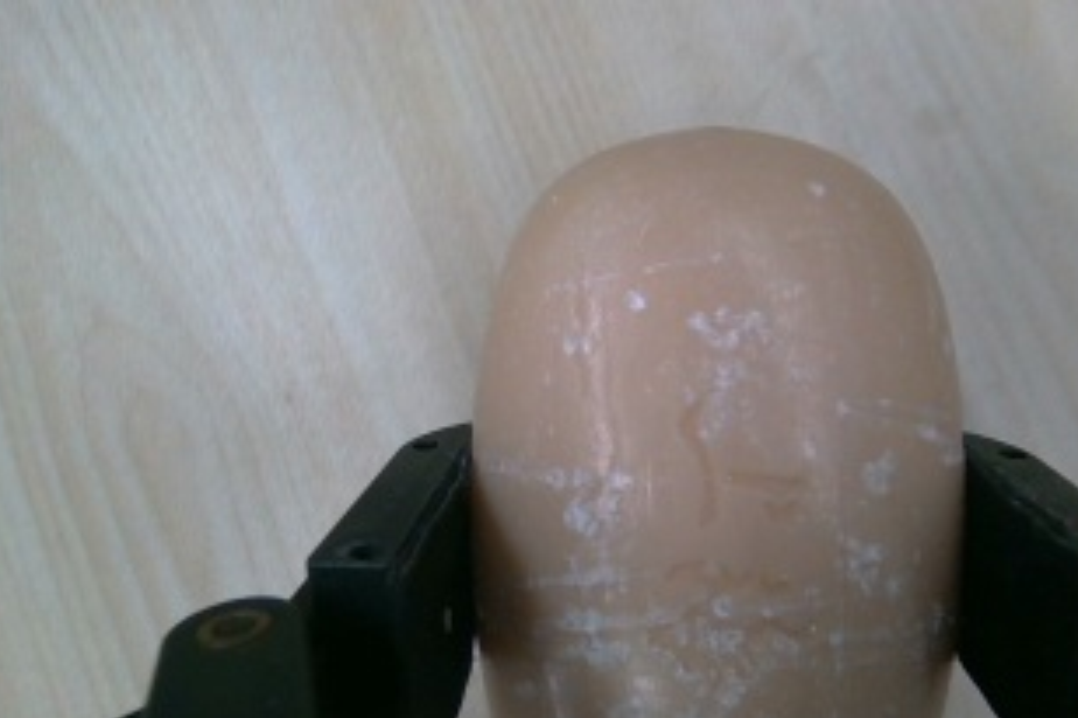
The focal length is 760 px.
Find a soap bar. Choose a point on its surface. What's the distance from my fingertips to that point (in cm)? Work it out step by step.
Where the fingertips would meet: pixel (692, 464), depth ≈ 11.2 cm
Soap bar: pixel (719, 436), depth ≈ 7.1 cm
Forward = object depth − fingertip depth = 7.1 − 11.2 = -4.1 cm
Right of the fingertips ≈ -0.1 cm
Down from the fingertips ≈ -0.5 cm
Straight-line distance = √(forward² + right² + down²) = √((-4.1)² + (-0.1)² + (-0.5)²) = 4.1 cm
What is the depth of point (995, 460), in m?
0.083
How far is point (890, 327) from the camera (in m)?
0.076
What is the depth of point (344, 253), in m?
0.128
